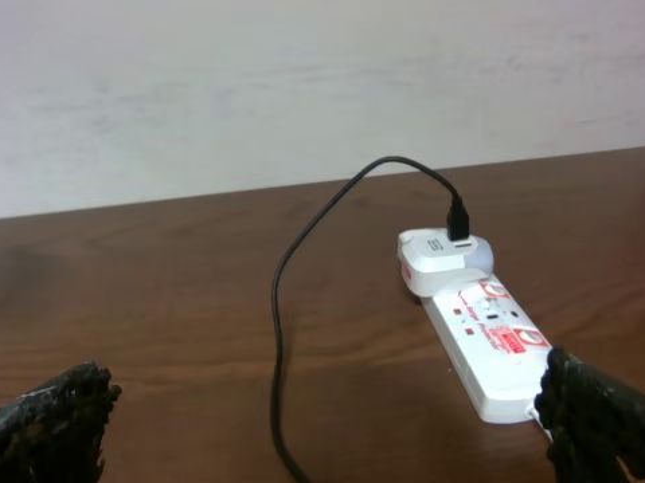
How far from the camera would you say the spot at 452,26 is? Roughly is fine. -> Approximately 22 inches.
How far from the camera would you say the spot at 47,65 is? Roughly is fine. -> Approximately 20 inches.
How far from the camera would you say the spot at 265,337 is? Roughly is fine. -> Approximately 14 inches.
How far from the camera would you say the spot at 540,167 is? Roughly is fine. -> Approximately 24 inches.
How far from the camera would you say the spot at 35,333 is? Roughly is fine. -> Approximately 15 inches.
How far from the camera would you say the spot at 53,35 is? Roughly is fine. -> Approximately 20 inches.
